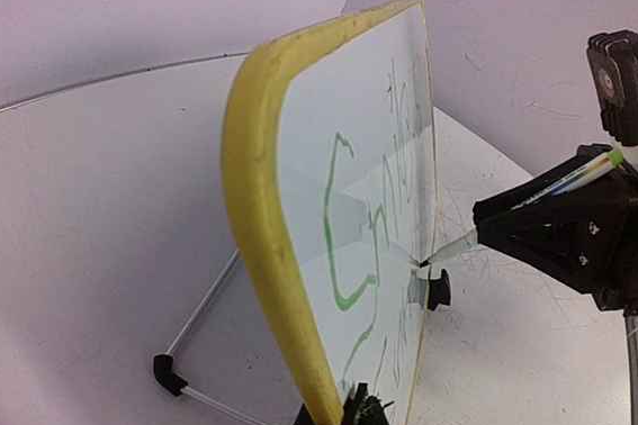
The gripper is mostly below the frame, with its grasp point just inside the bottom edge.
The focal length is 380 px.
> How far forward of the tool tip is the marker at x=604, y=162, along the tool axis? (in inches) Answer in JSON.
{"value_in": 4.3}
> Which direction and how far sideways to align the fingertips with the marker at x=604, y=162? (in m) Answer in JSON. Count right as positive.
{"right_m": 0.143}
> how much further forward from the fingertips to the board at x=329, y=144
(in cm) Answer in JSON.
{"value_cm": 1.3}
